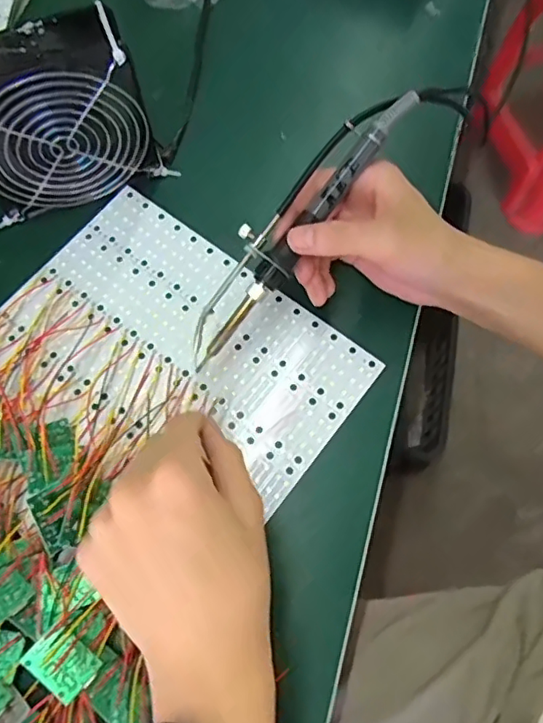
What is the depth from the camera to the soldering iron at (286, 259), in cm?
35.8
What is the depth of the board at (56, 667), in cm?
31.0
